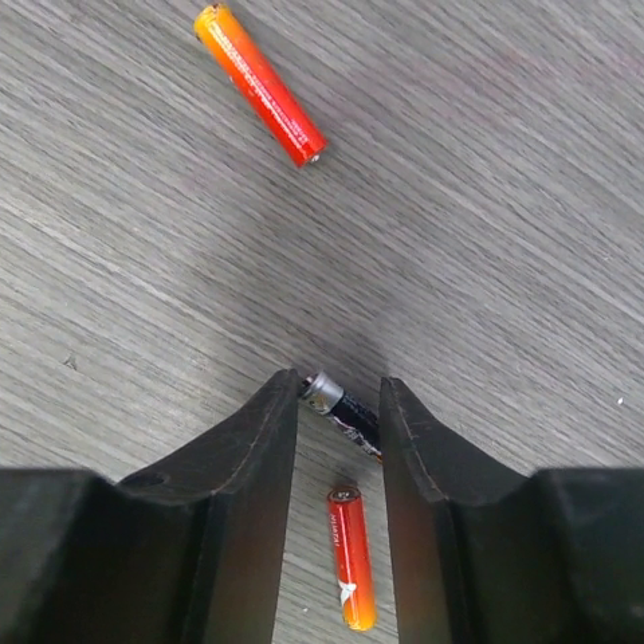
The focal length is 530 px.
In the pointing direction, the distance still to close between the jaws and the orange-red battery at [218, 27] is 0.053 m.
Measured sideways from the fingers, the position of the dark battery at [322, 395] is 0.004 m to the left.
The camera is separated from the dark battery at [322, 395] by 0.147 m.
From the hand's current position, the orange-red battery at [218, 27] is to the left.
